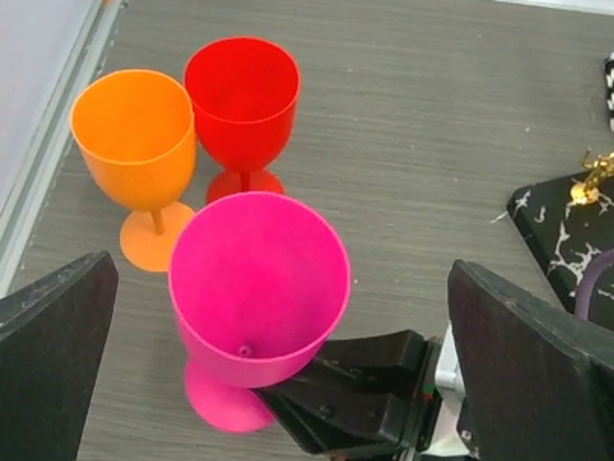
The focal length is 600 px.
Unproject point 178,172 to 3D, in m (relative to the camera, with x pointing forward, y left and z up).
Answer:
(0.410, 0.090, 0.041)

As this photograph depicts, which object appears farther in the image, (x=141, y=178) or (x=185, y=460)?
(x=185, y=460)

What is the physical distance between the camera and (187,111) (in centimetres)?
41.2

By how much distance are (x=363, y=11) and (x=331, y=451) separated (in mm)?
540

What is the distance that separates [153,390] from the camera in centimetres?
46.9

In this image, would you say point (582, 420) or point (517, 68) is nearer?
point (582, 420)

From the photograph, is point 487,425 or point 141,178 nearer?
point 487,425

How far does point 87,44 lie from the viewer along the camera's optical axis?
70.4 cm

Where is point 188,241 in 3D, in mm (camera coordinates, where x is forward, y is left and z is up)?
(287, 57, -5)

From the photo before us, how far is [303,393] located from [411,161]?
328 millimetres

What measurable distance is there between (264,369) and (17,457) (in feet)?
0.603

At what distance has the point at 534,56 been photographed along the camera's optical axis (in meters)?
0.694

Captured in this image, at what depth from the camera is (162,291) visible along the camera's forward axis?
0.512 metres

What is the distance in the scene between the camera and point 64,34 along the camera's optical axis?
26.44 inches

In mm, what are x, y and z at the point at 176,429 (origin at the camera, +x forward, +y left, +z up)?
(457, 100, -151)

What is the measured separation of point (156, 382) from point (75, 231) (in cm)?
16.3

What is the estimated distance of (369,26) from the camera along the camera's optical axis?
700mm

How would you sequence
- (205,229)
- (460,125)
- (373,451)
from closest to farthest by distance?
(205,229)
(373,451)
(460,125)

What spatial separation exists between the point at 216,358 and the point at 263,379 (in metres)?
0.034

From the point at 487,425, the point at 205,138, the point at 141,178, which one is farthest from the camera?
the point at 205,138

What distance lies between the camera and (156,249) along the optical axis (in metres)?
0.528

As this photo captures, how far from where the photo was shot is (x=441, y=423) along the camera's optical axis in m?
0.299

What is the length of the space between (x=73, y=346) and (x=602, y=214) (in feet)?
1.807
